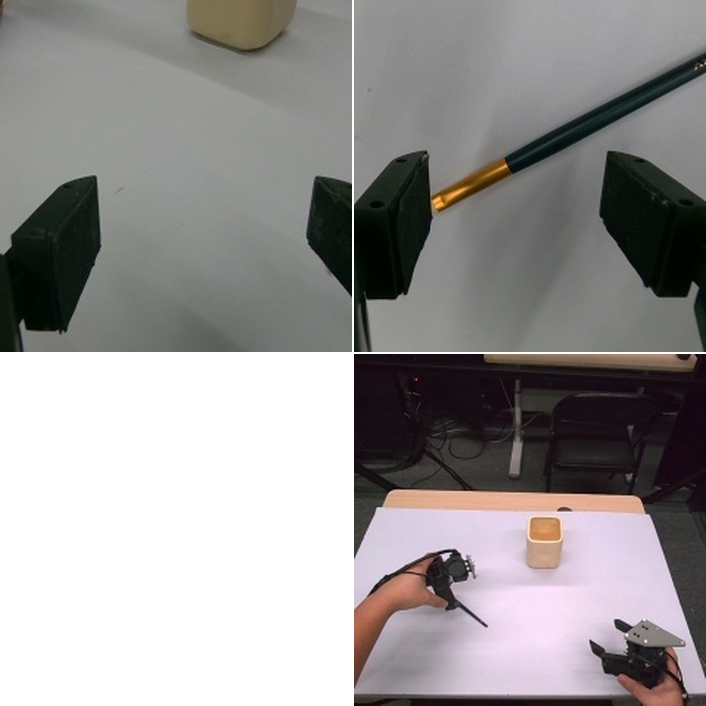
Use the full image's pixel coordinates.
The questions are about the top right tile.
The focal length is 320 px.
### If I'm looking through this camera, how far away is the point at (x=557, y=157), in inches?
5.0 inches

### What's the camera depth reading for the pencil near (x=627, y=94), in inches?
4.6 inches

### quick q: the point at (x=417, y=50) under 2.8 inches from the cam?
no

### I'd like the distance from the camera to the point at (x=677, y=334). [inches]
5.8 inches

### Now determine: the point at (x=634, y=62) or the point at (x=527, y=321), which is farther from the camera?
the point at (x=527, y=321)

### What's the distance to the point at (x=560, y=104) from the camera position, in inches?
4.8 inches

